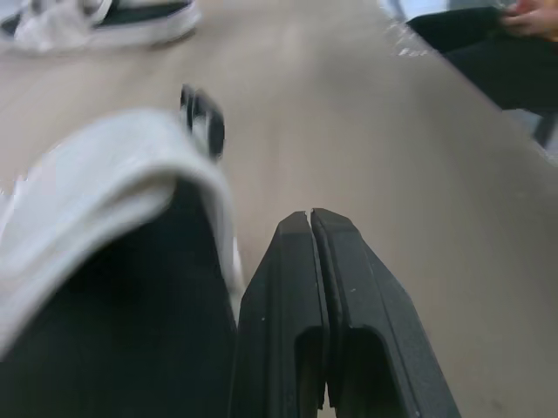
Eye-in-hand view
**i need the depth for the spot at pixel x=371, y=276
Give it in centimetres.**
6.7 cm

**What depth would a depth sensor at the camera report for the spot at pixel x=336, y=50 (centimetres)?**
32.2 cm

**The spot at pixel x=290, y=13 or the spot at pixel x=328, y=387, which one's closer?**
the spot at pixel x=328, y=387

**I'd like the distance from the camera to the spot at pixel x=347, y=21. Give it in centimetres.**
37.6 cm

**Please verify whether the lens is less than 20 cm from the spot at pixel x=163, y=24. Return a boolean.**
false

